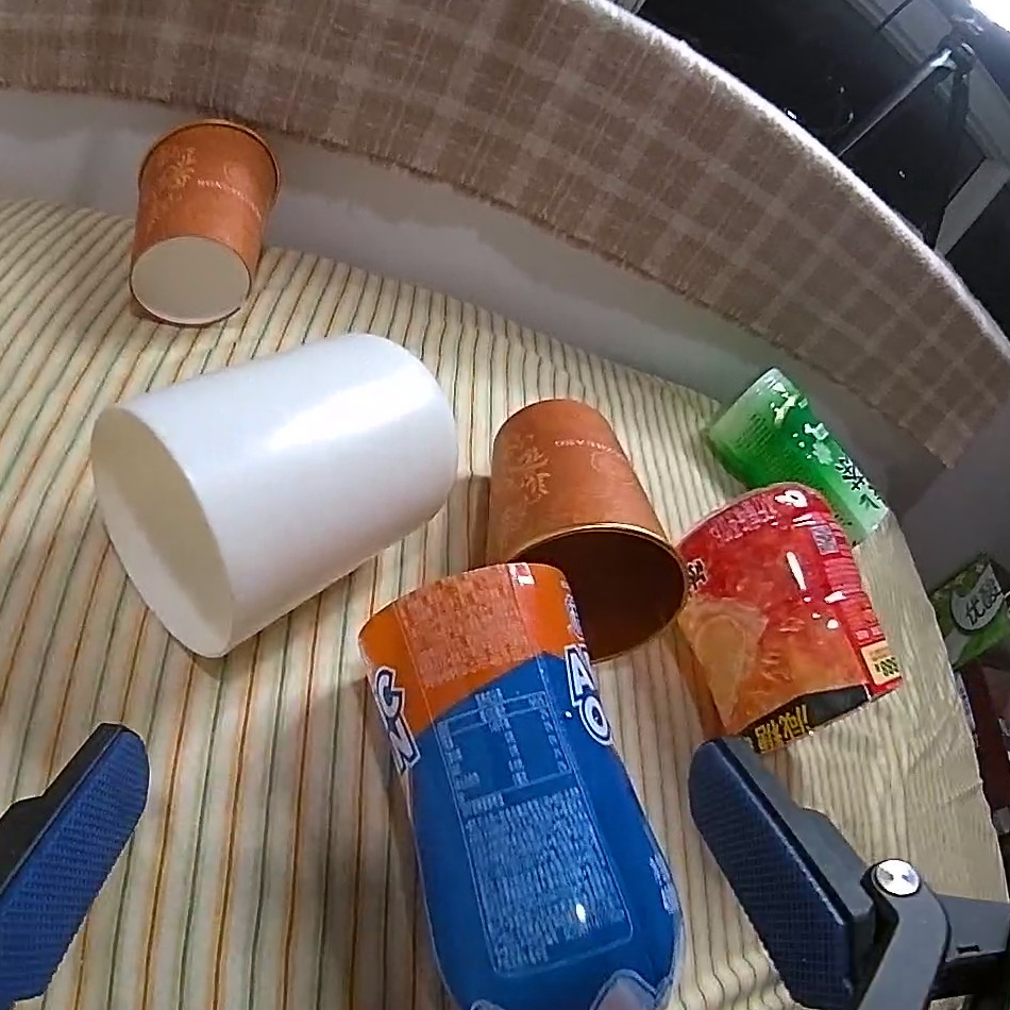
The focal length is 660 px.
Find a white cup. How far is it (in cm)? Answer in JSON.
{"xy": [282, 484], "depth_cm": 15.7}
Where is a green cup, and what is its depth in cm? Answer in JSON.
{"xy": [797, 445], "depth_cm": 33.7}
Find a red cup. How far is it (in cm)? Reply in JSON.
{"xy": [780, 610], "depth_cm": 21.7}
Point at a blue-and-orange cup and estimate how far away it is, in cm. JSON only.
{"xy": [516, 803], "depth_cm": 13.4}
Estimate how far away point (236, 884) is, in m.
0.159
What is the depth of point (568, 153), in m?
0.290
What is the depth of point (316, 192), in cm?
31.2
